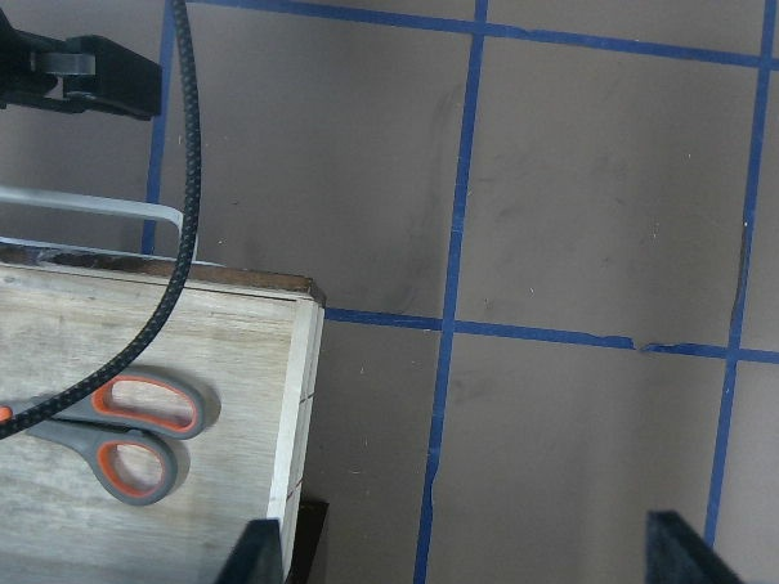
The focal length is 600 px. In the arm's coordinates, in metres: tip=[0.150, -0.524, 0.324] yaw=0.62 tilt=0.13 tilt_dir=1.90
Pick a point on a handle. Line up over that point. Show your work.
Handle: at (98, 408)
Going straight down, the gripper lands at: (416, 386)
Offset right in the image ≈ -0.195 m
Offset up in the image ≈ 0.006 m (as if seen from straight overhead; perspective puts the point's pixel below the landing spot)
Image right, in the arm's axes = (cos(yaw), sin(yaw)) = (cos(0.62), sin(0.62)) = (0.814, 0.581)
Image up, in the arm's axes = (-sin(yaw), cos(yaw)) = (-0.581, 0.814)
Move = offset right × image right + offset up × image up = -0.195 × (0.814, 0.581) + 0.006 × (-0.581, 0.814) = (-0.162, -0.108) m
Goal = tip + move = (0.150, -0.524) + (-0.162, -0.108) = (-0.012, -0.632) m
Length of the move = √((-0.162)² + (-0.108)²) = 0.195 m
Lined up to begin with (within 0.02 m)? 0.195 ≥ 0.02, so no
